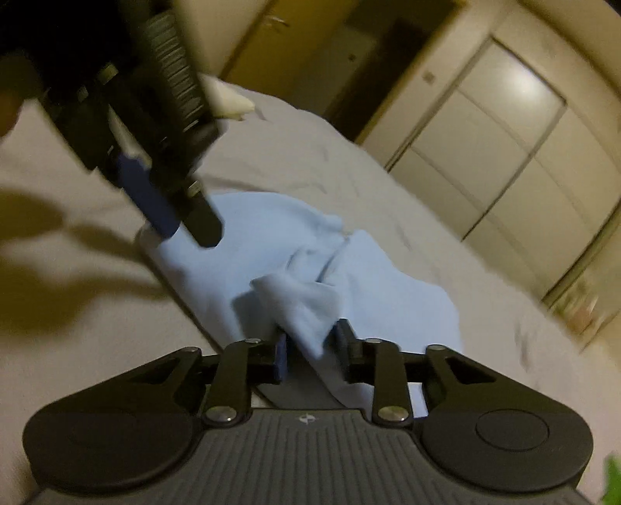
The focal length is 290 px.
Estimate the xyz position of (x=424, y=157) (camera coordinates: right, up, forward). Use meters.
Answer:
(0.754, 0.760, 1.796)

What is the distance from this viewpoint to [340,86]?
8.480 feet

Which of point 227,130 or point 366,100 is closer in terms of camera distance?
point 227,130

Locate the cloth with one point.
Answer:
(302,307)

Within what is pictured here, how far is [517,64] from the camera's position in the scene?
1326 millimetres

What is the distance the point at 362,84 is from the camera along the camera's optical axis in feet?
8.371

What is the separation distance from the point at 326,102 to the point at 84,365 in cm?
313.4

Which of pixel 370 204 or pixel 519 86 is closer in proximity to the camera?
pixel 370 204

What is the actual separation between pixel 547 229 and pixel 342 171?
196.4 centimetres

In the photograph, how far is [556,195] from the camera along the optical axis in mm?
1525

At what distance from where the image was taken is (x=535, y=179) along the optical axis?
1554mm

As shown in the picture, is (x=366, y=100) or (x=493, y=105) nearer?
(x=493, y=105)

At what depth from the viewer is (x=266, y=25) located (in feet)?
4.115

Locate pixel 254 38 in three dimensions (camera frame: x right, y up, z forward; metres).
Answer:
(-0.343, 1.343, 1.288)

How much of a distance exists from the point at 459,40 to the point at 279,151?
204.9 centimetres

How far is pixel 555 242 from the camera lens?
163.0 centimetres

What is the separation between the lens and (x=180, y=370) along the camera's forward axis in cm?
7.4
